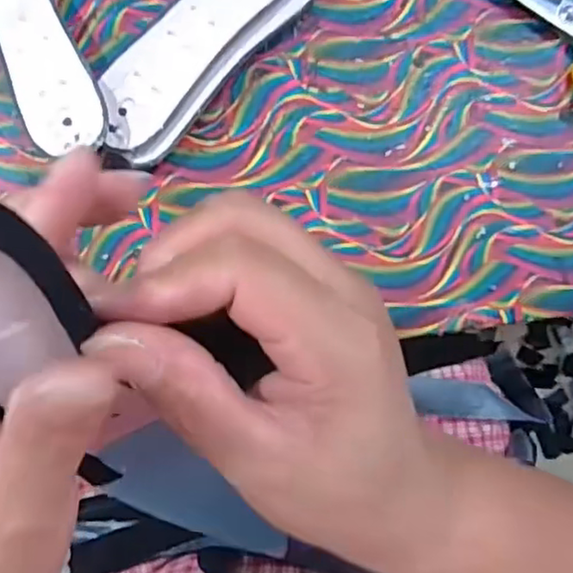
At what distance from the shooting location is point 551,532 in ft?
0.812

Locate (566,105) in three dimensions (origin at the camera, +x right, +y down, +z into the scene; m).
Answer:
(0.162, -0.109, 0.391)

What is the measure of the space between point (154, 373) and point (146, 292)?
21mm

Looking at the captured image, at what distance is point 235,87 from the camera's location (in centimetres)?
37.7

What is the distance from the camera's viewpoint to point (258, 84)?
14.89 inches

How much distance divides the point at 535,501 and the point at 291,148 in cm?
22.4

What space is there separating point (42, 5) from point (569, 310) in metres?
0.356

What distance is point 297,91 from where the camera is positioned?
1.246 ft

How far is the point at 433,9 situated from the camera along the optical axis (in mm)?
390

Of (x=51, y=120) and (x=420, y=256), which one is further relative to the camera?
(x=420, y=256)

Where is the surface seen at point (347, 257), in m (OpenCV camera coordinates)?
(0.033, -0.019, 0.377)

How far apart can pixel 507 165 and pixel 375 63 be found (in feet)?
0.324

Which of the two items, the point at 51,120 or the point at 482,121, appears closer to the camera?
the point at 51,120

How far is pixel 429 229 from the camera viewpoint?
38.2 cm

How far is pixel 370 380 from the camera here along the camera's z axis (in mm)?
174

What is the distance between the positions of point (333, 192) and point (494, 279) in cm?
10.4

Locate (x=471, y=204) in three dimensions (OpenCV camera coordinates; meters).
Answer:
(0.106, -0.050, 0.385)

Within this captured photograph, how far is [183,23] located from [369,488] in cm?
27.9

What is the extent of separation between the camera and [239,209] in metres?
0.177

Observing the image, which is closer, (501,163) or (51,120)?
(51,120)

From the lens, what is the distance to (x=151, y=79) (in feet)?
1.153
